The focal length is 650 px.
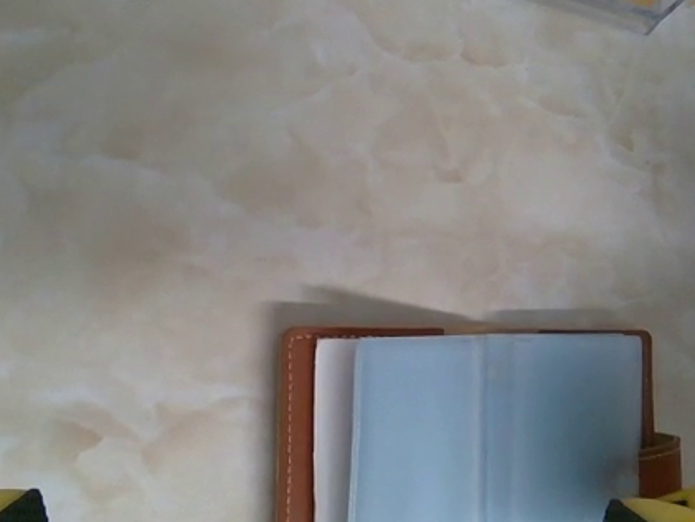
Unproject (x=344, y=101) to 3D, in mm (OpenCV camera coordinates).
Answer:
(-1, -51, 212)

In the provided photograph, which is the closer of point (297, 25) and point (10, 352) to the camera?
point (10, 352)

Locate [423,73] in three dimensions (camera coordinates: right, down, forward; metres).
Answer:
(0.026, -0.064, 0.226)

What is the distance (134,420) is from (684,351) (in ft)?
0.73

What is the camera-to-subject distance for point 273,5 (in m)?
0.20

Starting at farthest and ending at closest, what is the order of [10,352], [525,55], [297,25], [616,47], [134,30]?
[616,47], [525,55], [297,25], [134,30], [10,352]

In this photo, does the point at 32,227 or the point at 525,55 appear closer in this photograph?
the point at 32,227

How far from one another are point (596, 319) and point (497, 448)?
2.84 inches

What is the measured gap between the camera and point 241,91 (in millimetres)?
197

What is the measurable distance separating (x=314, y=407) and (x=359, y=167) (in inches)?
3.08

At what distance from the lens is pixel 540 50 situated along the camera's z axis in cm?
25.0

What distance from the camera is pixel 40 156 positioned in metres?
0.17

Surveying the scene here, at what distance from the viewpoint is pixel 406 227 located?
21.9 cm

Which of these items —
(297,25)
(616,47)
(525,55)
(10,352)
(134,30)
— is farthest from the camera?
(616,47)

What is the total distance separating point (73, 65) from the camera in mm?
176

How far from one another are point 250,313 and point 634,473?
6.13 inches

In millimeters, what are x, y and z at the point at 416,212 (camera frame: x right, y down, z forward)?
(23, -16, 222)

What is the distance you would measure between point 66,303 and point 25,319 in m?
0.01

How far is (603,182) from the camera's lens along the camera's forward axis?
0.853ft

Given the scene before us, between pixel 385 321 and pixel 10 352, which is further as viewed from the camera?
pixel 385 321

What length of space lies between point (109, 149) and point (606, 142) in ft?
0.62

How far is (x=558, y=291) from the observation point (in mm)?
246

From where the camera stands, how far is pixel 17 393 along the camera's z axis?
164mm
